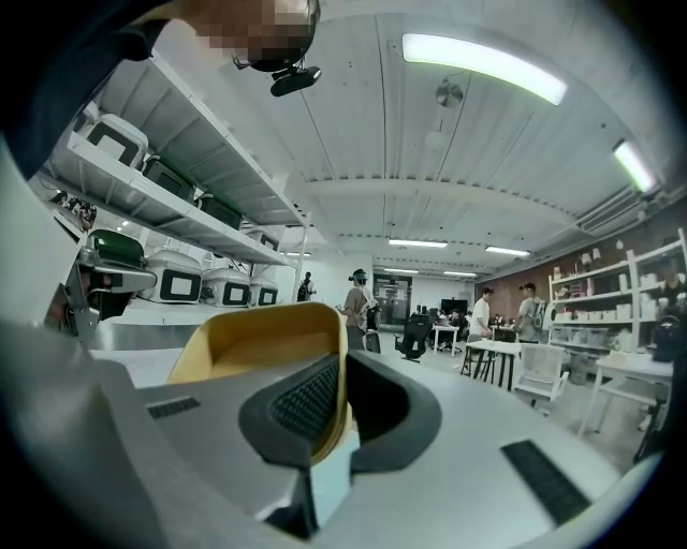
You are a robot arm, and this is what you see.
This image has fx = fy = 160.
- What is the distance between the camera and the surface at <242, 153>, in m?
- about 0.650 m
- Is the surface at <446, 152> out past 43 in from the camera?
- yes
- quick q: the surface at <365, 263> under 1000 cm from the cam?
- yes
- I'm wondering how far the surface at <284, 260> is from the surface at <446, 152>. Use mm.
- about 2049 mm
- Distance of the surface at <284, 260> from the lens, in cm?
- about 119.4 cm
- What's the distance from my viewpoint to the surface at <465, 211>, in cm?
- about 230.2 cm
